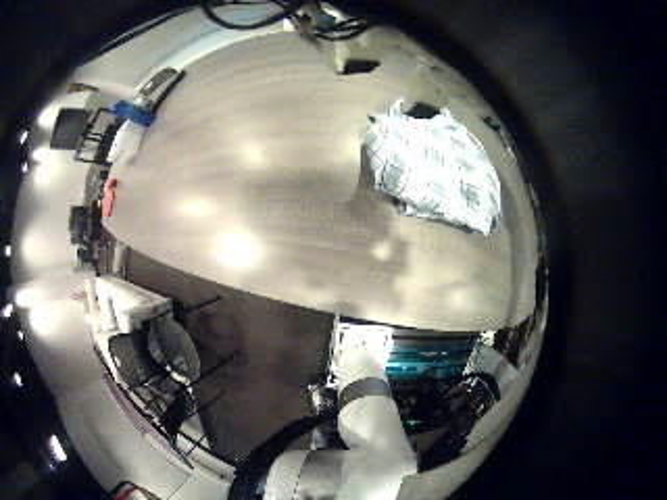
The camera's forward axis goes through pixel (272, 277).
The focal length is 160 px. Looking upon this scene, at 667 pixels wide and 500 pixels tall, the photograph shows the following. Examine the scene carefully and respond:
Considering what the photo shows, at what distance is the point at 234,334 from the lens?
1268mm

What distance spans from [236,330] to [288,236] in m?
1.173

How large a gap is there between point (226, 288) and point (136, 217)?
875mm

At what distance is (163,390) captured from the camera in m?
0.846

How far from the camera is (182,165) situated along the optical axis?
317mm

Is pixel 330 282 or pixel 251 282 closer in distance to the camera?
pixel 330 282

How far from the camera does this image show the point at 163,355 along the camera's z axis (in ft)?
3.380

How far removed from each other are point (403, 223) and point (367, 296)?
129 millimetres

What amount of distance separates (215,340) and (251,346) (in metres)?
0.378

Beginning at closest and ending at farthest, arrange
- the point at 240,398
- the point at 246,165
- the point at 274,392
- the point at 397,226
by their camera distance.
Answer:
the point at 397,226 < the point at 246,165 < the point at 274,392 < the point at 240,398

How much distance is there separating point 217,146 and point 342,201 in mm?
298

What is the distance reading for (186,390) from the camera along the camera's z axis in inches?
39.50

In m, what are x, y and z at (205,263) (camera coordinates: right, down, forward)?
(-0.143, -0.030, 0.320)

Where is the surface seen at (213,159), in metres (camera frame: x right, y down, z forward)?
(-0.129, -0.264, 0.283)

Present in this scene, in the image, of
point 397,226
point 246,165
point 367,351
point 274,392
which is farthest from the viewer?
point 274,392

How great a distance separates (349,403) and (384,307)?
157 mm

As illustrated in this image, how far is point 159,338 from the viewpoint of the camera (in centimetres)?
101.5

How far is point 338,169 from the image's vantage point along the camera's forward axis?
8.20 inches

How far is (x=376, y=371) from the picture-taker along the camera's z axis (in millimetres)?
210

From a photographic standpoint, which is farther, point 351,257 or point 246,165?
point 246,165

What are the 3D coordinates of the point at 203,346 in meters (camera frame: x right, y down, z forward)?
(-0.700, 0.714, 1.437)

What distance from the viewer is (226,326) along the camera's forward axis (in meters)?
1.285
